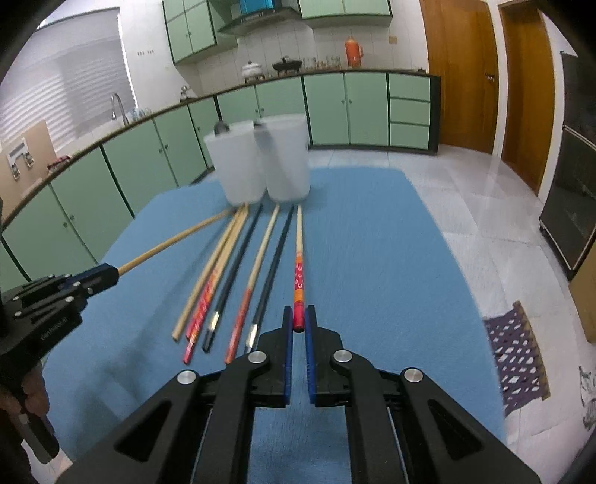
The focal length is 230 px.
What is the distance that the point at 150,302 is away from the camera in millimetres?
234

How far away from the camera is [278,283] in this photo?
23.0 centimetres

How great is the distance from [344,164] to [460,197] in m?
0.919

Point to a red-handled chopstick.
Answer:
(298,275)

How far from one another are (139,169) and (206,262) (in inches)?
60.54

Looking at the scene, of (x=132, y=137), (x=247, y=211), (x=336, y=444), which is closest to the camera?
(x=336, y=444)

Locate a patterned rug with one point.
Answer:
(517, 350)

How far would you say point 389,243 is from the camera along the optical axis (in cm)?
25.0

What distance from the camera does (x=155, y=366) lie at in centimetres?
17.0

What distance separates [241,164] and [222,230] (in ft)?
0.335

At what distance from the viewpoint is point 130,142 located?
1122mm

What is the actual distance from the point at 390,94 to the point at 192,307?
2.062 m

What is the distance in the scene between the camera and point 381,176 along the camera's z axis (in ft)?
1.239

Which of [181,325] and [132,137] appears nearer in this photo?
[181,325]

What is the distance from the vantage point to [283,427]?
0.418 feet

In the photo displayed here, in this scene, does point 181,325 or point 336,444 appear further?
point 181,325

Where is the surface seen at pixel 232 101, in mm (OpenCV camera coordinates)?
(-654, -1520, 1858)

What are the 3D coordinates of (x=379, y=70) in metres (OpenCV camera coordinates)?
(0.664, -1.501, 1.334)

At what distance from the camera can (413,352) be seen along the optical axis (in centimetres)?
15.4
